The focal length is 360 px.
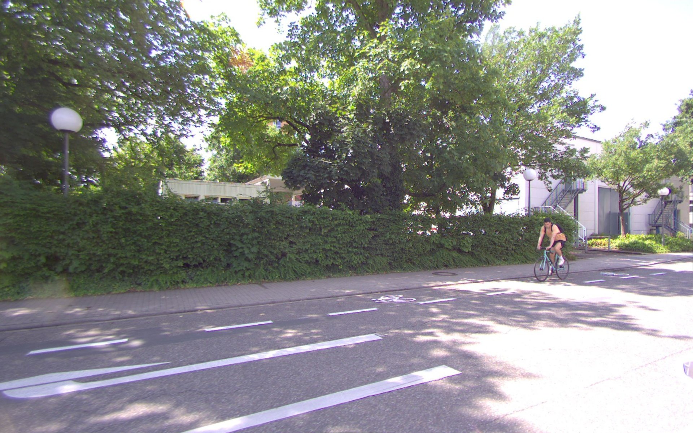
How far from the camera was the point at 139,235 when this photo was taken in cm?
797

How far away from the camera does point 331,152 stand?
1184 centimetres

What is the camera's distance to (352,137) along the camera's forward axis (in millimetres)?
10251

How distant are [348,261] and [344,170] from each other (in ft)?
8.65

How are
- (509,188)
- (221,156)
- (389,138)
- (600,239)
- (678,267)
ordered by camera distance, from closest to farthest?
(389,138) < (678,267) < (509,188) < (600,239) < (221,156)

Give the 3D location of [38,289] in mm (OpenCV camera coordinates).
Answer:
(-6263, 1363, 7172)

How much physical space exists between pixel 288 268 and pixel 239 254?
1.38 metres

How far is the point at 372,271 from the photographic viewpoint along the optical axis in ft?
35.1

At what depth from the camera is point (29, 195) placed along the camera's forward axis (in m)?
7.12

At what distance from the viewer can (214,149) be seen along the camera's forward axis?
3981 cm

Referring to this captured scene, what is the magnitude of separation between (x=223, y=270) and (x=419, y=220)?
21.1 ft

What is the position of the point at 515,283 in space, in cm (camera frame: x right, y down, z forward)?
(428, 158, 913)

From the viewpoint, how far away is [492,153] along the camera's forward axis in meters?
12.6

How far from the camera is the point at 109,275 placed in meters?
7.87

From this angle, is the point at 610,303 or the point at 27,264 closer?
the point at 610,303

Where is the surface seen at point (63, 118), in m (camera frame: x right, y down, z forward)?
(-6.28, -2.12, 7.82)

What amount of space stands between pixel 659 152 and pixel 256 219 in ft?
84.5

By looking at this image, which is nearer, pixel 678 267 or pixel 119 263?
pixel 119 263

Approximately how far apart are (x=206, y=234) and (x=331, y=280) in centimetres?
333

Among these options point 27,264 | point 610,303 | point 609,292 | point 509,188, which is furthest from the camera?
point 509,188

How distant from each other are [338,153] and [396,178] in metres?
3.59

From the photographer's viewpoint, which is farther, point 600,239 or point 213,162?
point 213,162

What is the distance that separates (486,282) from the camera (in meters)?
9.35
